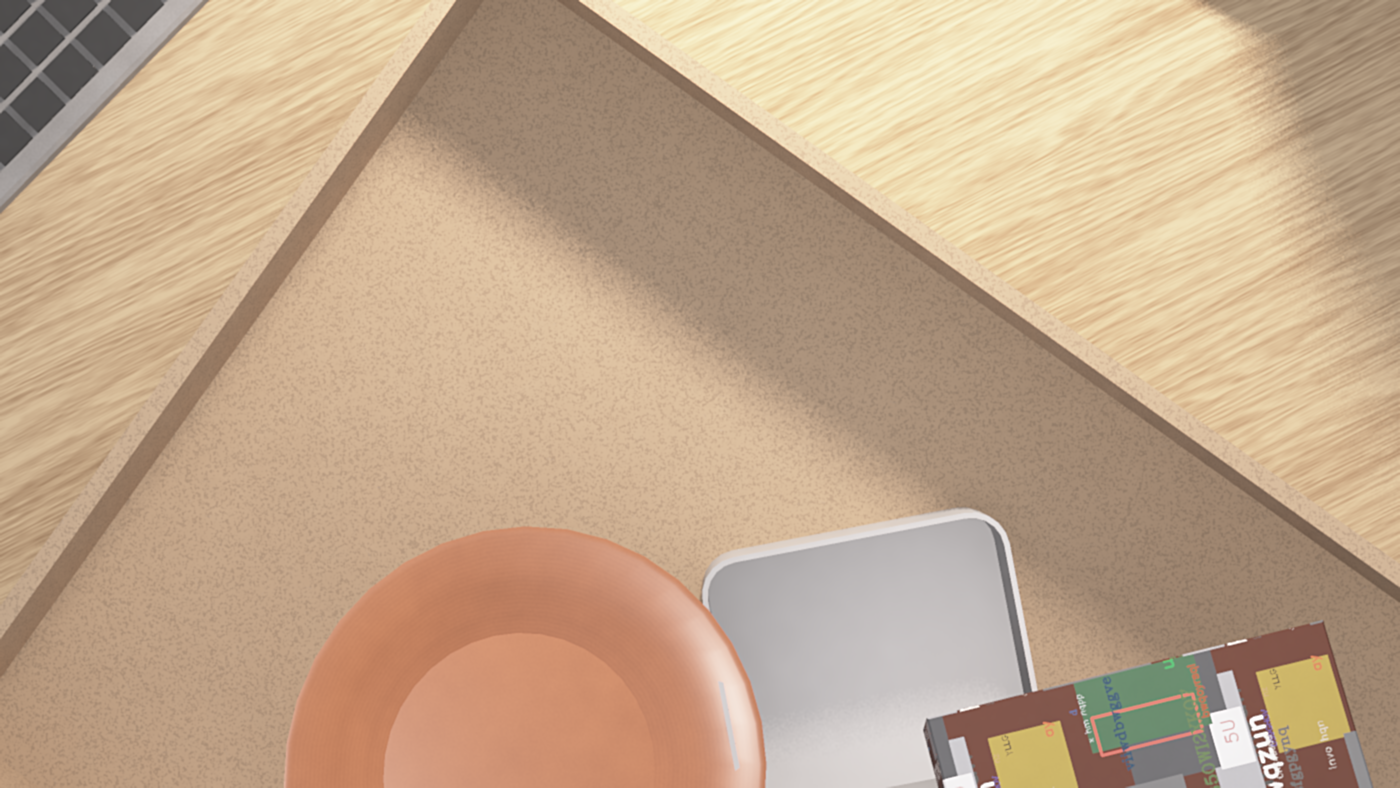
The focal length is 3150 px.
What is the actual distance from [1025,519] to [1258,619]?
0.104m

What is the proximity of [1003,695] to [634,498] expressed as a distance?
0.561 ft

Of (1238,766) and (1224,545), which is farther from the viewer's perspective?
(1224,545)

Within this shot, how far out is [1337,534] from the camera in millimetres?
1215

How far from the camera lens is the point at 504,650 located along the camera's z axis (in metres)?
1.228

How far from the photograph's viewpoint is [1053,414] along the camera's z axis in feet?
4.222

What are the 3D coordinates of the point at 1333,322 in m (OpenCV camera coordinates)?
(0.260, -0.029, 1.290)

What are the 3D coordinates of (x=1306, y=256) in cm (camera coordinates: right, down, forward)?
(24.9, -5.6, 128.9)

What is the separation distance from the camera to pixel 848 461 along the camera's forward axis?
1.287m

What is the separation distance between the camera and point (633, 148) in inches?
50.63

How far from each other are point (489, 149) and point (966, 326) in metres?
0.208

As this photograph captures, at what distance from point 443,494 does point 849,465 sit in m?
0.167

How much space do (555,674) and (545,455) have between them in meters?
0.100

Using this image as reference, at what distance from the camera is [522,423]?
1287mm

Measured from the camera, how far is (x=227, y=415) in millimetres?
1287

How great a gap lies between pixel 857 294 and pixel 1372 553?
9.12 inches

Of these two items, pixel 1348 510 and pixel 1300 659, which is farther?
pixel 1348 510

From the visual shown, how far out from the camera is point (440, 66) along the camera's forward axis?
1286 mm

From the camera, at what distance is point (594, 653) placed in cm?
123.9

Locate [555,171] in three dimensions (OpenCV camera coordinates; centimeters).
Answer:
(-5.9, -9.1, 128.6)
